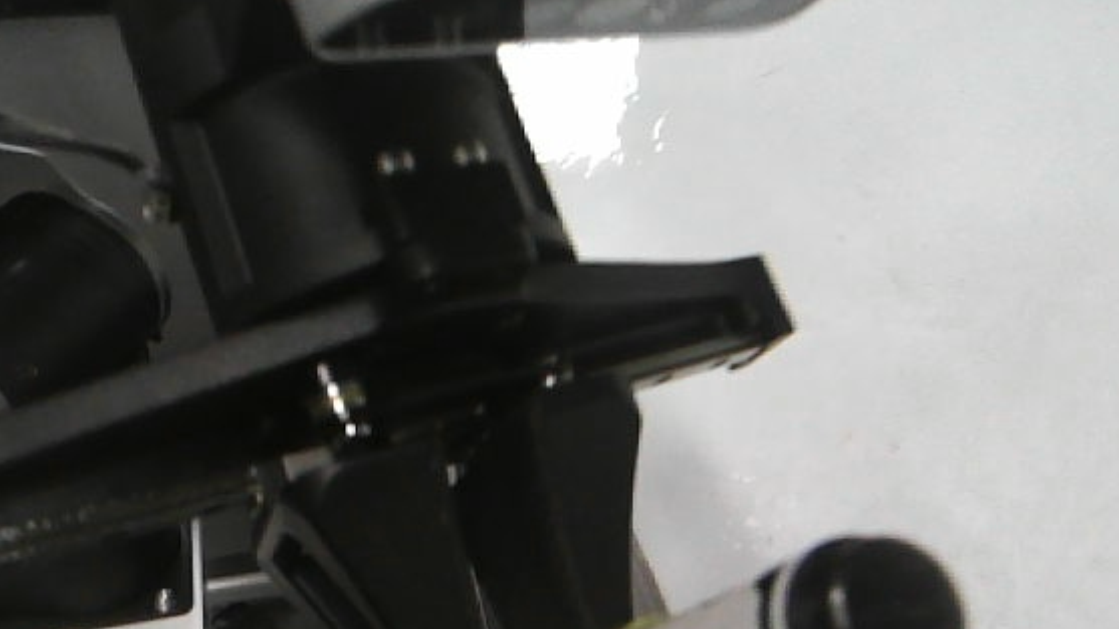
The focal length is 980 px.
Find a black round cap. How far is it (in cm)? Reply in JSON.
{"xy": [872, 609], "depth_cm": 7.8}
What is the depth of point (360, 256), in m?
0.14
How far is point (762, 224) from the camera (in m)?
0.36
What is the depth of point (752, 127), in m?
0.40
